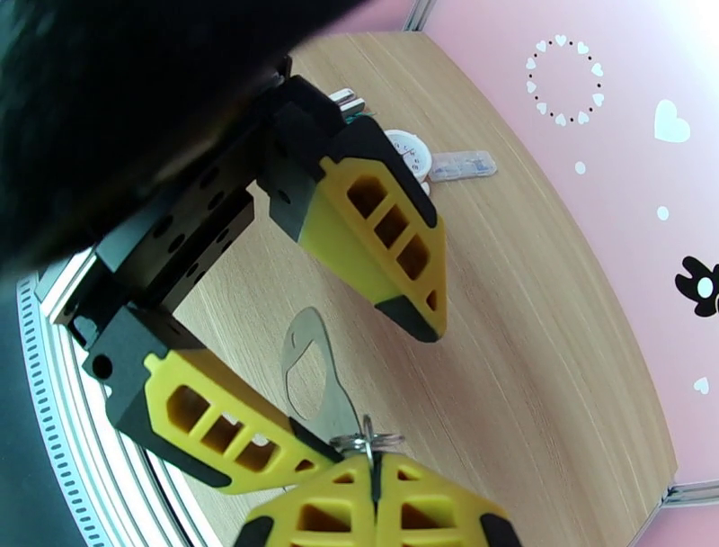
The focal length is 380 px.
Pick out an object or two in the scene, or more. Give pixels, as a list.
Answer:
- clear strip (463, 165)

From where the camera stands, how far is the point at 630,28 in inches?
14.20

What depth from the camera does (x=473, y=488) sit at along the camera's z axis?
0.384 metres

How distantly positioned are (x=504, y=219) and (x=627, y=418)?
397 mm

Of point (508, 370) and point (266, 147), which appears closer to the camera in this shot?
point (266, 147)

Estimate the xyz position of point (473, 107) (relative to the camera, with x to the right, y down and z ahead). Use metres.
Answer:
(0.189, -0.333, 0.644)

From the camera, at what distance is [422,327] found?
0.122 meters

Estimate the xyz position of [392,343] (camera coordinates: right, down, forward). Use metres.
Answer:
(0.021, 0.068, 0.425)

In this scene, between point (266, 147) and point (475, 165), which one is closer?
point (266, 147)

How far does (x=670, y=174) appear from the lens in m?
0.415

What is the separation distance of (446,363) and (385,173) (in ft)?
1.192

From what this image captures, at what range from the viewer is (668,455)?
48.8 cm

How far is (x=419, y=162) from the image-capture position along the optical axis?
0.496m

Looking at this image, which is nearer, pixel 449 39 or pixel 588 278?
pixel 588 278

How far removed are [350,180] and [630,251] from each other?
0.621 meters

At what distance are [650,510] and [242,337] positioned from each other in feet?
2.463

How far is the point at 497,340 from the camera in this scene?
1.527ft

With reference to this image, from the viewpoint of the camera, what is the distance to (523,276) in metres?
0.518
